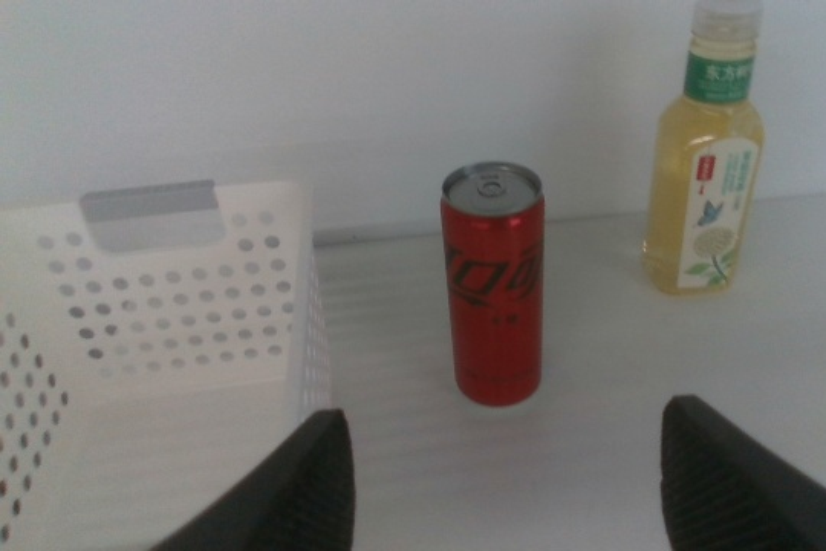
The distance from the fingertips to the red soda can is 241 millimeters.
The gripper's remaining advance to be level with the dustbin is 280 millimeters.
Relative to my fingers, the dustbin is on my left.
